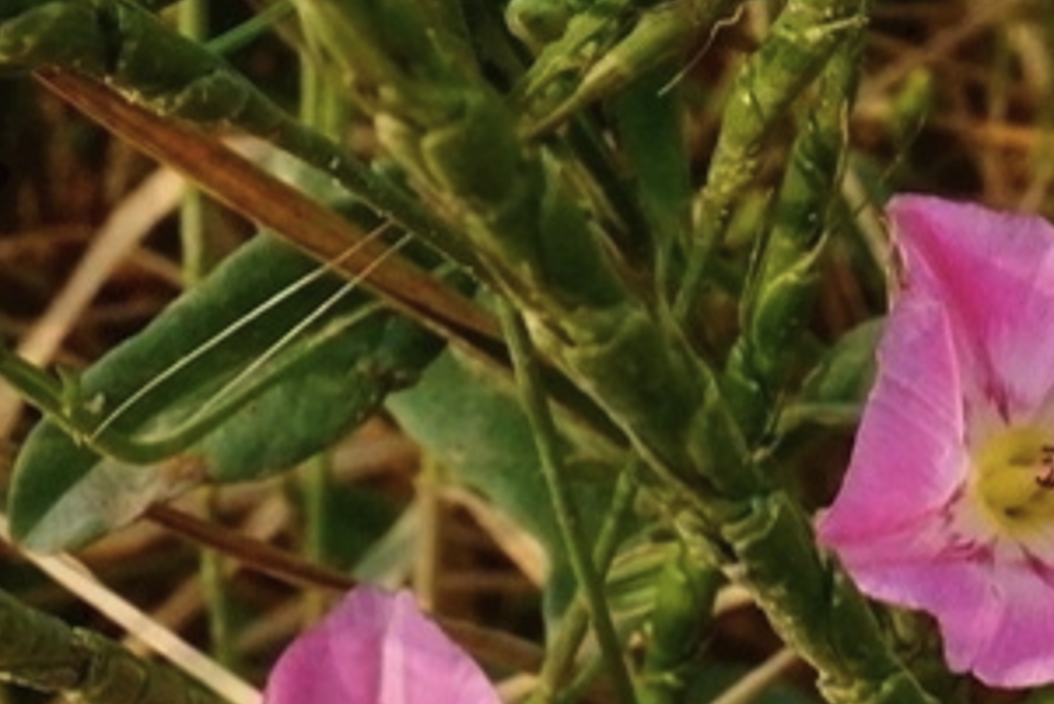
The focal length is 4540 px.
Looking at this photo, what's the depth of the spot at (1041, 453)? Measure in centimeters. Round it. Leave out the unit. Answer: 26
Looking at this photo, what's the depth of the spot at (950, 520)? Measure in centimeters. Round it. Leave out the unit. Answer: 25
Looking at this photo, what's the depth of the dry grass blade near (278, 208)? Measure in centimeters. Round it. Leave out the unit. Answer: 24
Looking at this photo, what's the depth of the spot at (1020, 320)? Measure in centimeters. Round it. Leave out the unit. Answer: 26
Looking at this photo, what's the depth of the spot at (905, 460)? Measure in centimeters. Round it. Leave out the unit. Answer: 24
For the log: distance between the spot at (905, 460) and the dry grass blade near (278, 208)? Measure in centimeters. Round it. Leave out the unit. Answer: 4
